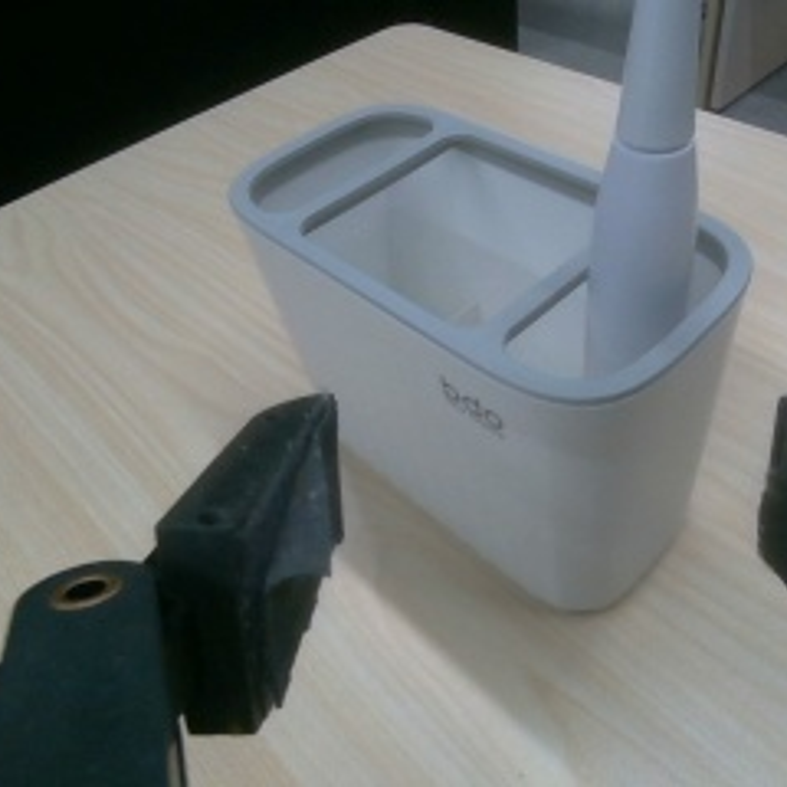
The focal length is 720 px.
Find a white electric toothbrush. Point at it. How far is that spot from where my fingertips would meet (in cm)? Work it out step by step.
Where the fingertips would meet: pixel (543, 434), depth ≈ 11.2 cm
White electric toothbrush: pixel (644, 204), depth ≈ 14.5 cm
Ahead = object depth − fingertip depth = 14.5 − 11.2 = 3.3 cm
Right of the fingertips ≈ 2.3 cm
Down from the fingertips ≈ -4.5 cm
Distance = √(ahead² + right² + down²) = √(3.3² + 2.3² + (-4.5)²) = 6.0 cm
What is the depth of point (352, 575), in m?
0.250
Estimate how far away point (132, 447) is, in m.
0.297
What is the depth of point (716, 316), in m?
0.160
